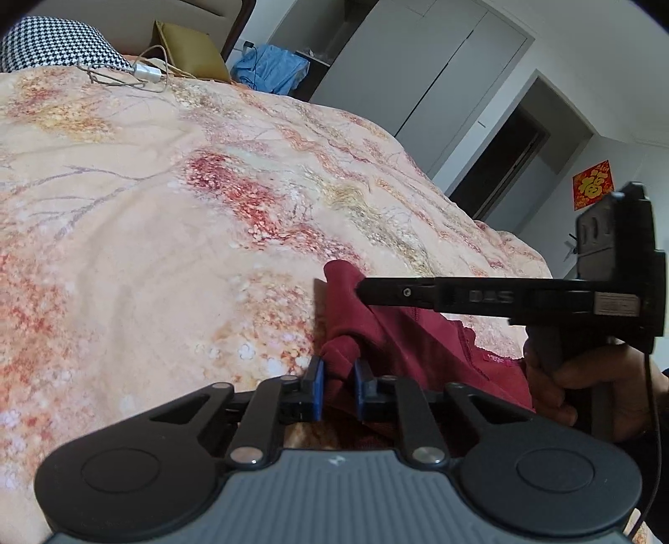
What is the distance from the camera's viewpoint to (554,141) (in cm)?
296.2

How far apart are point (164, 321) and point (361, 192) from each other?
0.478 meters

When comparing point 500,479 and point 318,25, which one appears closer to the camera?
point 500,479

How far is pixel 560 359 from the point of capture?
0.495 ft

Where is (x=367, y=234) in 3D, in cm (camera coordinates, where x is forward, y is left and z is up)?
(40.2, -3.6, 7.3)

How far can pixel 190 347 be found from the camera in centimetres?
14.6

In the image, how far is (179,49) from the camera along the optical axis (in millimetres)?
874

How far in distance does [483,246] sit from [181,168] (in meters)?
0.989

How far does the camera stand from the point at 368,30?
1.992 m

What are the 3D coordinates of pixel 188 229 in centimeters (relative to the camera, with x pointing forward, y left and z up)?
(22.3, 12.0, 4.8)

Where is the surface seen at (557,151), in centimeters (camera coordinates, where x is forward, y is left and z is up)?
(293.2, -276.7, 177.4)

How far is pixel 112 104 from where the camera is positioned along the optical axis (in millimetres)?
273

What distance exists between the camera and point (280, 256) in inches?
10.16

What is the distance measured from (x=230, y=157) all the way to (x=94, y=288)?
0.294 meters

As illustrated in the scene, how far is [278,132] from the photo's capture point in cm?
59.7

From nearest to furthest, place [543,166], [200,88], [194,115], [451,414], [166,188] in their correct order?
[451,414]
[166,188]
[194,115]
[200,88]
[543,166]

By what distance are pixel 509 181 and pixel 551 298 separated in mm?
4282

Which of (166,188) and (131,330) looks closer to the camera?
(131,330)

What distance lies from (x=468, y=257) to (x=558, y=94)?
2664 millimetres

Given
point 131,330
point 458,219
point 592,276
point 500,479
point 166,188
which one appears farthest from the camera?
point 458,219

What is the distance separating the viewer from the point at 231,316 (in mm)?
177

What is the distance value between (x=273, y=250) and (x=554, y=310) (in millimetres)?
217

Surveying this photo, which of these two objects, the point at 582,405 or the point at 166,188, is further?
the point at 166,188
